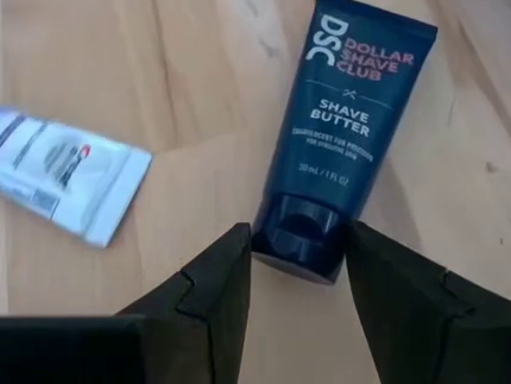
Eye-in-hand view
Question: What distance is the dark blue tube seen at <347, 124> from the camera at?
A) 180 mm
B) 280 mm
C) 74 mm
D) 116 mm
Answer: D) 116 mm

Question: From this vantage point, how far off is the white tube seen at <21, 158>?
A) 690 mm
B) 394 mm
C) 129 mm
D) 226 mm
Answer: C) 129 mm

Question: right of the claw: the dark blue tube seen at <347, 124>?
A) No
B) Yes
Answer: B) Yes

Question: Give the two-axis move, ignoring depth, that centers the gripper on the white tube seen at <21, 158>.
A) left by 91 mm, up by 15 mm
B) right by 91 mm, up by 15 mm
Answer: A) left by 91 mm, up by 15 mm

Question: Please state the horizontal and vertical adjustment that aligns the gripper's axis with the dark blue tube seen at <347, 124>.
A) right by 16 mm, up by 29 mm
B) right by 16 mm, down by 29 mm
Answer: A) right by 16 mm, up by 29 mm

